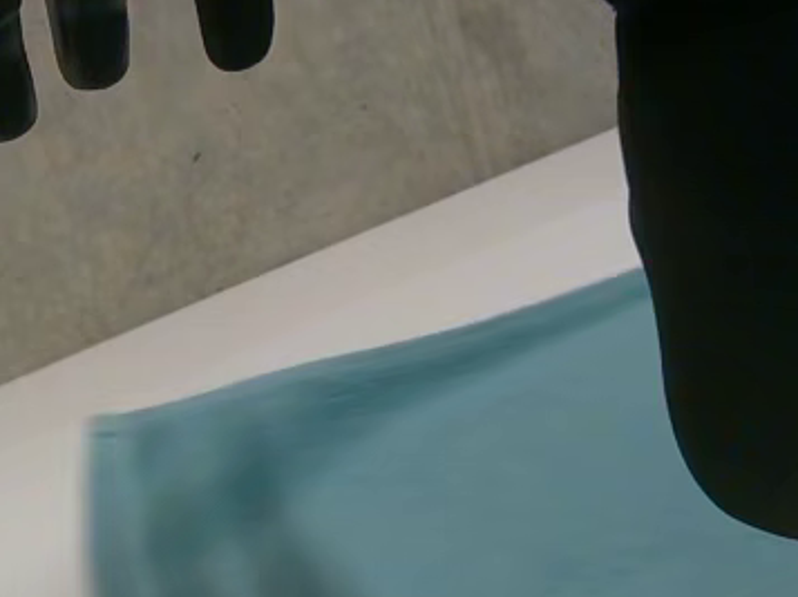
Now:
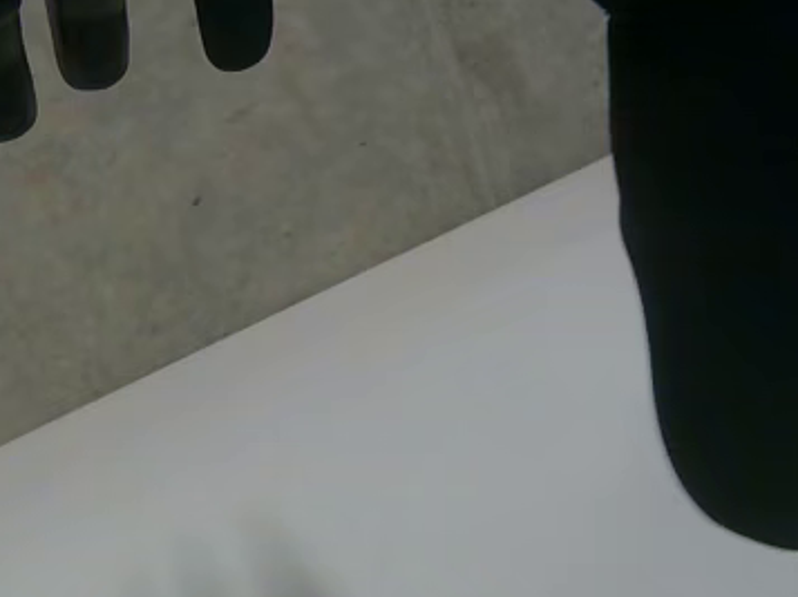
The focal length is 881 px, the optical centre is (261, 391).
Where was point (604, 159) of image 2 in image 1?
[605, 136]
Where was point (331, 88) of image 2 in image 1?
[336, 50]
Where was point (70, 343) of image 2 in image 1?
[67, 290]
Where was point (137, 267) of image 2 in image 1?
[136, 218]
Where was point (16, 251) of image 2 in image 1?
[17, 197]
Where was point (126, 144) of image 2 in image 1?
[130, 95]
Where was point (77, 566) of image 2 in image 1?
[65, 500]
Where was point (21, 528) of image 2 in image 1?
[12, 465]
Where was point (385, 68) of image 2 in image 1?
[390, 32]
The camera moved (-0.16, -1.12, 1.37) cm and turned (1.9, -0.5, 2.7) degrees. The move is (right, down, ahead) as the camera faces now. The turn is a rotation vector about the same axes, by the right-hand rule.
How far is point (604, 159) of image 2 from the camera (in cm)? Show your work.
Same point in image 1: (605, 136)
Lens distortion: small
With the camera's turn undone = (605, 136) rotated by (-1.9, 0.5, -2.7) degrees = (599, 151)
Disparity in y = 151 − 159 = -8 px, too small to triangulate
Depth by eye ≈ 67.1 cm
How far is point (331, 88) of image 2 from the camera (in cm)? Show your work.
Same point in image 1: (336, 50)
Lens distortion: small
With the camera's turn undone = (336, 50) rotated by (-1.9, 0.5, -2.7) degrees = (328, 80)
Disparity in y = 80 − 88 = -8 px, too small to triangulate
Depth by eye ≈ 63.2 cm
